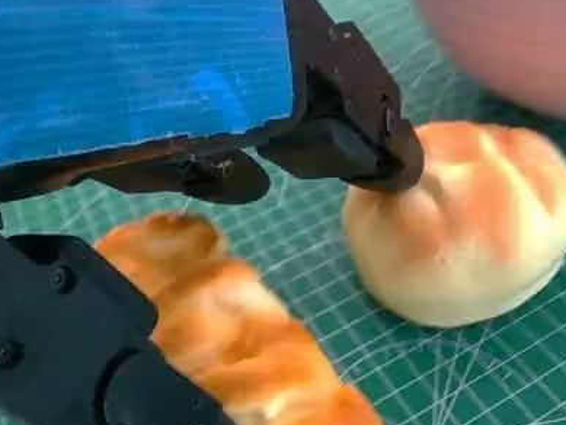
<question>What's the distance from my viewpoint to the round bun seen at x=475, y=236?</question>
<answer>16.8cm</answer>
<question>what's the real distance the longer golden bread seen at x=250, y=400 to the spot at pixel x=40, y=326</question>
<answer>7.0cm</answer>
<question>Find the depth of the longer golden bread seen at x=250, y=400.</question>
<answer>13.6cm</answer>
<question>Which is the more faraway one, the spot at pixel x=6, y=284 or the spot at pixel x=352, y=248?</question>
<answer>the spot at pixel x=352, y=248</answer>
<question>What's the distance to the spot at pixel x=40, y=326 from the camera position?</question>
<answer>7.8cm</answer>
